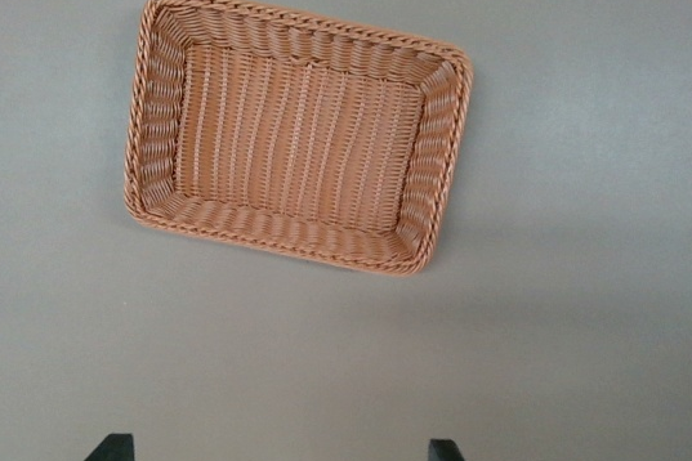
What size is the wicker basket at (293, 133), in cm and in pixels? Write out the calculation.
Physical size ≈ 34.4 cm
Edge pixels: (133, 99), (453, 167)
Size in pixels = sqrt((453 - 133)^2 + (167 - 99)^2) = 327 px
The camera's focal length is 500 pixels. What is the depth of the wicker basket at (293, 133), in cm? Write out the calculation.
Distance = focal length * physical size / size in pixels = 500 * 34.4 / 327 = 52.6 cm
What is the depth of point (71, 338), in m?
0.641
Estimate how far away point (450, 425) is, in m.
0.659
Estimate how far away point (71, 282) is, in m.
0.626
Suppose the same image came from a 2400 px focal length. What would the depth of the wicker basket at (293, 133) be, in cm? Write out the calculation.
Distance = focal length * physical size / size in pixels = 2400 * 34.4 / 327 = 252.5 cm
